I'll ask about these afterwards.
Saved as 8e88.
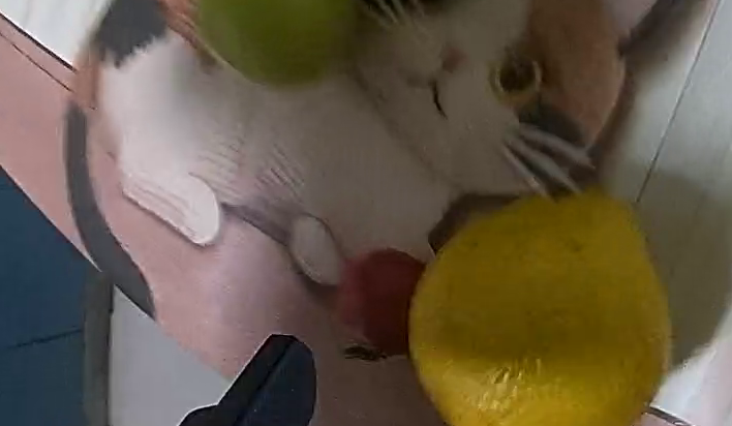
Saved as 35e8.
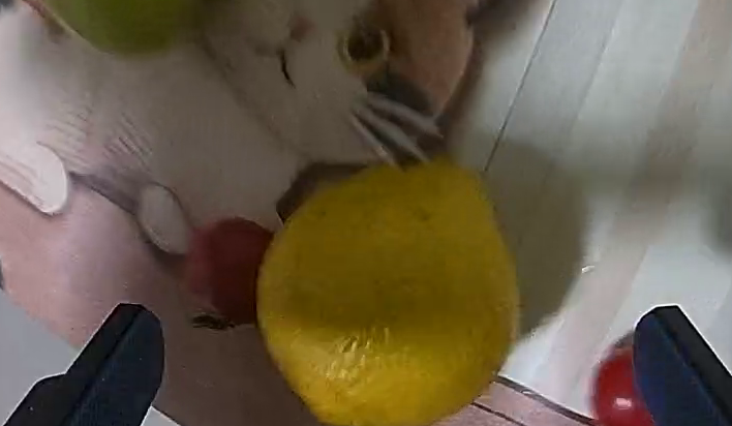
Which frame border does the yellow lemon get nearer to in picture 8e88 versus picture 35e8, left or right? right
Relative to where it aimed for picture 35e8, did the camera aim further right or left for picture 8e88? left
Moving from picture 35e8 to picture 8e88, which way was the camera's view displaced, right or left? left
